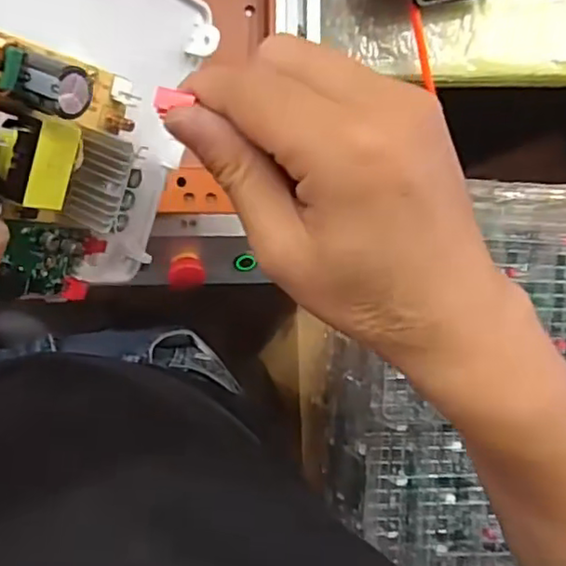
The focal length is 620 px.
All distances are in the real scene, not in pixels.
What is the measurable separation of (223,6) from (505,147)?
1170mm

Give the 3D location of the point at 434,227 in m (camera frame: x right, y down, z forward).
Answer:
(0.047, -0.018, 0.209)

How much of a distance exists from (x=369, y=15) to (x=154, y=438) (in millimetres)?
516

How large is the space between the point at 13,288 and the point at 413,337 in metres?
1.21

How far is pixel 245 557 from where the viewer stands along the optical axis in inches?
10.33

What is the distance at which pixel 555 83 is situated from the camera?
0.73m

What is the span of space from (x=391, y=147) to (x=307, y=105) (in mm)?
28

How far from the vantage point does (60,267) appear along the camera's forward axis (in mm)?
239

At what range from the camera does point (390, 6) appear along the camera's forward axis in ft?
2.15

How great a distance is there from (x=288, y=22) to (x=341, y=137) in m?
0.34

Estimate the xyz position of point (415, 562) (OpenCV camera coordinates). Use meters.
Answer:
(0.106, 0.234, 0.535)

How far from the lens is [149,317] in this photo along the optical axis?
4.386 ft

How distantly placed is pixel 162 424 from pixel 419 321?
6.28 inches

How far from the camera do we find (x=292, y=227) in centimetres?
21.3

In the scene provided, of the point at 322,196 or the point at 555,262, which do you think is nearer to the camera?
the point at 322,196

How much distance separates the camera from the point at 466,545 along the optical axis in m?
0.55

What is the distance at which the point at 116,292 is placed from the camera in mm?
1293

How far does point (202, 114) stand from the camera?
20.7cm

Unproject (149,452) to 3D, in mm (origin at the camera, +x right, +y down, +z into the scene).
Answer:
(-67, 83, 297)
